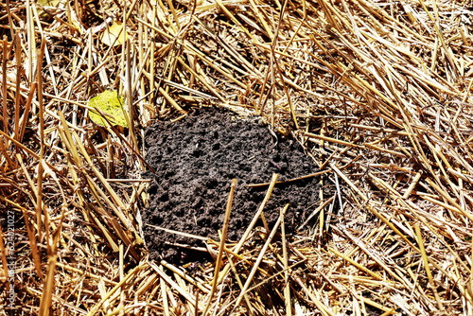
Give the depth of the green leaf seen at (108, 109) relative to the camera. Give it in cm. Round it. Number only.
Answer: 58
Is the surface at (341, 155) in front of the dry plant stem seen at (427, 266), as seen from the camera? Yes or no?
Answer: No
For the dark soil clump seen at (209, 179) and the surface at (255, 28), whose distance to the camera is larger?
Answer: surface at (255, 28)
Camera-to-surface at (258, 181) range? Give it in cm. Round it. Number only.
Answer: 54
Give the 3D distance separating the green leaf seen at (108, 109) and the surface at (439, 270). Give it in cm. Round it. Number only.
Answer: 40
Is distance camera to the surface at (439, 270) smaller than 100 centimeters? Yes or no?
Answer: Yes
